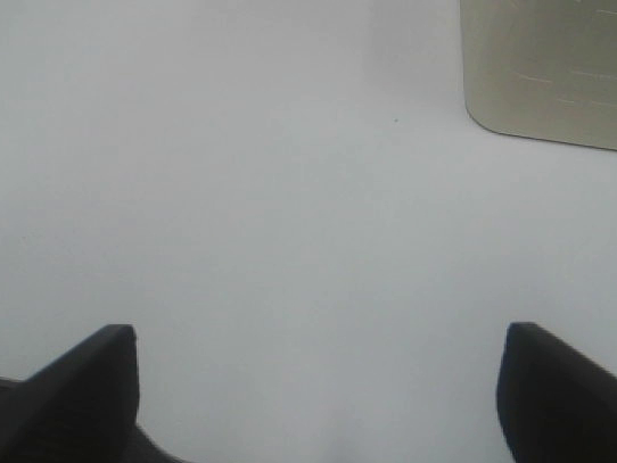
camera-nearest of the spot at (215, 303) and the spot at (495, 182): spot at (215, 303)
the white table at (273, 168) distance to camera (cm): 36.9
the spot at (593, 396) z distance from camera (cm): 8.9
the spot at (310, 236) depth (from camera) (cm): 34.4
